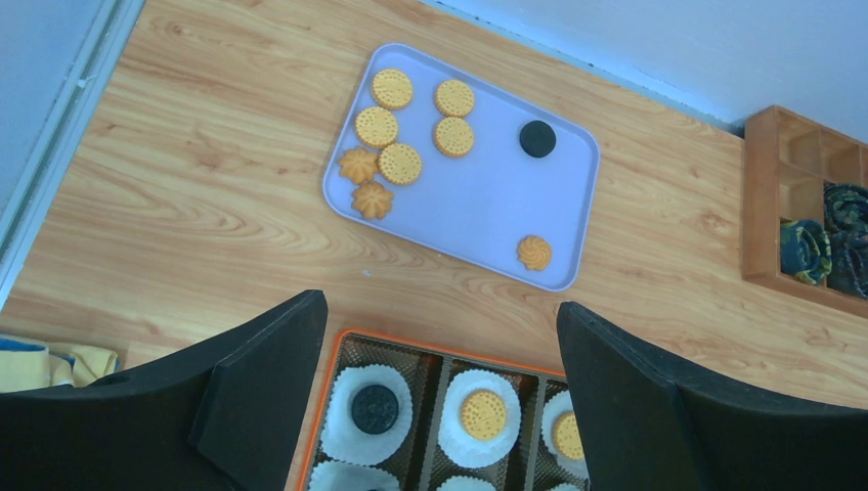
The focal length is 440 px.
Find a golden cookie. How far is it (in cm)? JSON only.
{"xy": [375, 120], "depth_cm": 48.5}
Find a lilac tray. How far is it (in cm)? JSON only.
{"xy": [492, 196], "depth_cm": 52.0}
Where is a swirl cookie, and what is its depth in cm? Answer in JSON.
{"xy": [534, 250], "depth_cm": 51.2}
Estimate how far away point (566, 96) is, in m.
0.585
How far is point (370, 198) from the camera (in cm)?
46.7
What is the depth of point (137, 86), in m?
0.428
